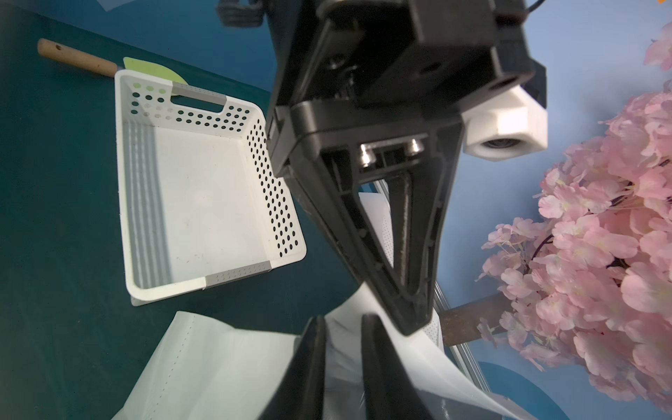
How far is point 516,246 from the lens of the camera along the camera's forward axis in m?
0.331

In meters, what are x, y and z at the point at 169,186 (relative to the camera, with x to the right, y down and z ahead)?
(-0.263, -0.018, 0.371)

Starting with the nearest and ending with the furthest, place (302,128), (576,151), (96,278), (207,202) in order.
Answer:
(302,128)
(96,278)
(576,151)
(207,202)

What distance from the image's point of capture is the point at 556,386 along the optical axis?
443 millimetres

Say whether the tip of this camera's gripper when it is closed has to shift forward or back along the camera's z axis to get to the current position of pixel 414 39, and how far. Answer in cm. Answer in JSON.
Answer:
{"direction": "back", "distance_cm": 4.0}

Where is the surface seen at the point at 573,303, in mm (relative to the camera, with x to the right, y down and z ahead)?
(256, 106, 253)

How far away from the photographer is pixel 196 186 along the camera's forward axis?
1.306 feet

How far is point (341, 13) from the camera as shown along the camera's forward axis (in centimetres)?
5.5

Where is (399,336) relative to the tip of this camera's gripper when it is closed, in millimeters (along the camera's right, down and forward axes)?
(21, 1, 0)

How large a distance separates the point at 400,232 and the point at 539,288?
305mm

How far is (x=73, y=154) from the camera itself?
31.3cm

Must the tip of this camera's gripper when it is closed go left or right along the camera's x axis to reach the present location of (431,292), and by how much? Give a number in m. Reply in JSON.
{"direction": "right", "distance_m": 0.036}

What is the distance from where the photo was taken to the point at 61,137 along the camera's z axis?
315 millimetres

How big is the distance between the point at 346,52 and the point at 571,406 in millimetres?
683

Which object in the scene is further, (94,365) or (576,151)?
(576,151)

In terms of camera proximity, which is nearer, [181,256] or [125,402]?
[125,402]

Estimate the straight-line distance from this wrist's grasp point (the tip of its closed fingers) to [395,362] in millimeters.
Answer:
28

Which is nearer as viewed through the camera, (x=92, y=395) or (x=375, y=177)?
(x=375, y=177)

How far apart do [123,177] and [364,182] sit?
301 millimetres

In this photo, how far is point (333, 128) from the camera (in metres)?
0.075

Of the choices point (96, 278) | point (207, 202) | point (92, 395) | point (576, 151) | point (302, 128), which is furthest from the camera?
point (207, 202)

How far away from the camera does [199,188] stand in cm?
40.1

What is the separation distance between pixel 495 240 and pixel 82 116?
628 mm

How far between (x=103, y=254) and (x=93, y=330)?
79 millimetres

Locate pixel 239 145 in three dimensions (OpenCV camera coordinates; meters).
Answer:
(-0.206, -0.107, 0.505)

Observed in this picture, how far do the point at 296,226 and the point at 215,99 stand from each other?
0.851ft

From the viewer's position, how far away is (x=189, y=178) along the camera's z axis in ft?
1.306
